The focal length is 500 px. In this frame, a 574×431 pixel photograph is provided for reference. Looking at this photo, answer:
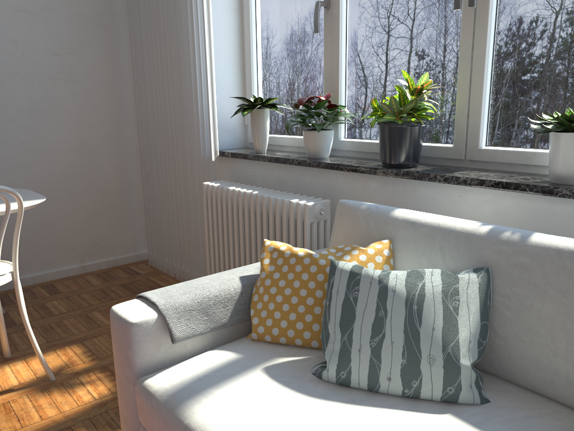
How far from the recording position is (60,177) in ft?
11.4

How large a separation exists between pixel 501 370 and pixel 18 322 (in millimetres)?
2613

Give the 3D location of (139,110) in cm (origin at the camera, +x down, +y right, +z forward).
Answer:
(-80, -104, 351)

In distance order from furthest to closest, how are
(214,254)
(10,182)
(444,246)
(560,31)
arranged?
(10,182) → (214,254) → (560,31) → (444,246)

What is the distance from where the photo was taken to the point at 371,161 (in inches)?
88.6

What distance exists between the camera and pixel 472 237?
4.69 feet

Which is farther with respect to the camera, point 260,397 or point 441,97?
point 441,97

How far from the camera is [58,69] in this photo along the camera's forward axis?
3363mm

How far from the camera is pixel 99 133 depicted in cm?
361

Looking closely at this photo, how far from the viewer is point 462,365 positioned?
48.0 inches

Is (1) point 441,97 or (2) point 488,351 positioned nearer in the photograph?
(2) point 488,351

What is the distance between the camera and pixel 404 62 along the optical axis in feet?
7.19

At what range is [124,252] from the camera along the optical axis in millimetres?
3889

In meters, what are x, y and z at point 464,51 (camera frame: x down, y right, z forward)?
(-0.67, 0.69, 1.93)

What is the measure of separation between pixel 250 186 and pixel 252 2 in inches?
43.7

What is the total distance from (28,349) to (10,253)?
43.1 inches

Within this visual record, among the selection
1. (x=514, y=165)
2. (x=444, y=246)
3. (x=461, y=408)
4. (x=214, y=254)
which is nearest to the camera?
(x=461, y=408)

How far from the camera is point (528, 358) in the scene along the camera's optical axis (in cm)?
127

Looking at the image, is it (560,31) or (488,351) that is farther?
(560,31)

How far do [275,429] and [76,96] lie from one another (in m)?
3.05

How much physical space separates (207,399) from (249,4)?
2.35 m

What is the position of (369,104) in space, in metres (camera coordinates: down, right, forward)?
(-0.57, 0.40, 2.38)

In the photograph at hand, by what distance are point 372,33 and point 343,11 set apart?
21 cm
